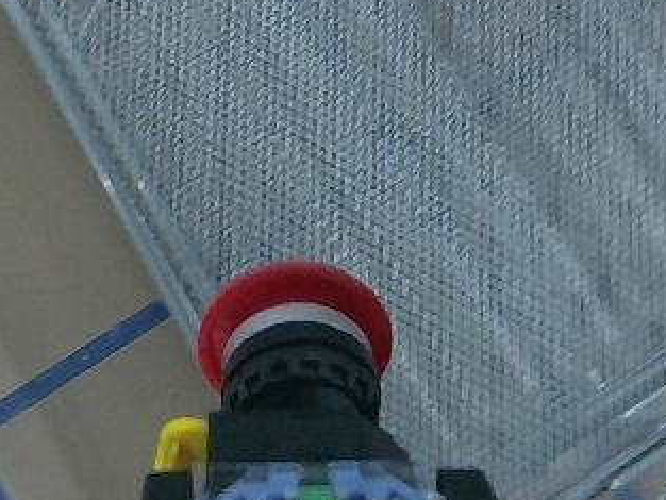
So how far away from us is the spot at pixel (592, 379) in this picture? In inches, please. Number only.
18.6

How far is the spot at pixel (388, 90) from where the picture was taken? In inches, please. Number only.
18.5

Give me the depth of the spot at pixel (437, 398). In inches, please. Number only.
18.0

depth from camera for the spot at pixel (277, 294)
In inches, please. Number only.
9.3

